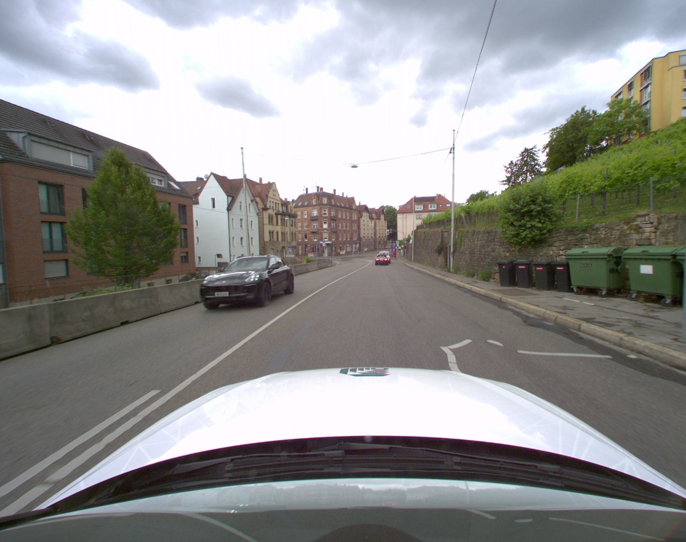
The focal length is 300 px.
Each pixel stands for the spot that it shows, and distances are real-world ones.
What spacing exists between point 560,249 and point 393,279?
852 centimetres

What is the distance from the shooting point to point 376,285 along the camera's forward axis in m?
14.3

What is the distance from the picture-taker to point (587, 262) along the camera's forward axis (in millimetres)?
8621

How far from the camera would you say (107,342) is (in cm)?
633

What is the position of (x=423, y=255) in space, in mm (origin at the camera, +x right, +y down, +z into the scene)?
(10011, -1938, 36162)

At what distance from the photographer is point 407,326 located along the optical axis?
21.0 feet

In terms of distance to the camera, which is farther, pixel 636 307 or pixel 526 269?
pixel 526 269

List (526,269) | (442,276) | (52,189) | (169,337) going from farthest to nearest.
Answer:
1. (52,189)
2. (442,276)
3. (526,269)
4. (169,337)

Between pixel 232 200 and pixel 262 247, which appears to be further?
pixel 262 247

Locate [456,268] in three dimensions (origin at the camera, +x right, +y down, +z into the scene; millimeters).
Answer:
(7582, -197, 19527)

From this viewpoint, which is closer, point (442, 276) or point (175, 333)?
point (175, 333)

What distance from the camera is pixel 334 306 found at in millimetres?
9004

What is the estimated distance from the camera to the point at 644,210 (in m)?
9.44

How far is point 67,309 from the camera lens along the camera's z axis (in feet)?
22.1

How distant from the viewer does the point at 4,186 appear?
20467 mm

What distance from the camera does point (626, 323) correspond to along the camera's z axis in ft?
18.6

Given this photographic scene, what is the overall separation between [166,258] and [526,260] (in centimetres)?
1584

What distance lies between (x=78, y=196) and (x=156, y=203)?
48.1ft

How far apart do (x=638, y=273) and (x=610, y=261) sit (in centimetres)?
91

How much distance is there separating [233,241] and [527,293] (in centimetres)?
4419

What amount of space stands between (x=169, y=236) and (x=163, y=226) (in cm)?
65

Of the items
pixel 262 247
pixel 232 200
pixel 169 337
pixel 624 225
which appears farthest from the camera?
pixel 262 247

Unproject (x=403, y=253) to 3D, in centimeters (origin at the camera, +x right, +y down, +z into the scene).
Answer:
(1528, -450, 7415)
